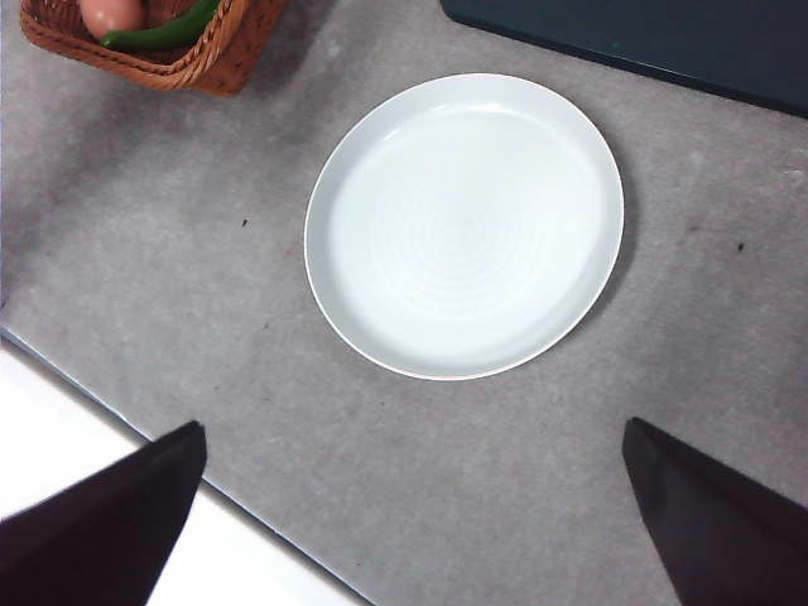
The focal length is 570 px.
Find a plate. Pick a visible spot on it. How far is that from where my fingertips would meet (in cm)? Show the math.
Where the fingertips would meet: at (418, 438), depth: about 12.3 cm
Plate: at (463, 217), depth: about 33.9 cm
Ahead = object depth - fingertip depth = 33.9 - 12.3 = 21.6 cm
Right of the fingertips: about 2.9 cm
Down from the fingertips: about -8.0 cm
Total distance = sqrt(ahead^2 + right^2 + down^2) = sqrt(21.6^2 + 2.9^2 + (-8.0)^2) = 23.2 cm
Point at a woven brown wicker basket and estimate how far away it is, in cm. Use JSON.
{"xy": [217, 66], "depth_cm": 38.0}
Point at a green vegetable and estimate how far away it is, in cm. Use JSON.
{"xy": [183, 30], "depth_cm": 39.2}
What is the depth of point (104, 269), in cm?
41.5
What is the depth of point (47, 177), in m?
0.456
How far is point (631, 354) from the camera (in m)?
0.295
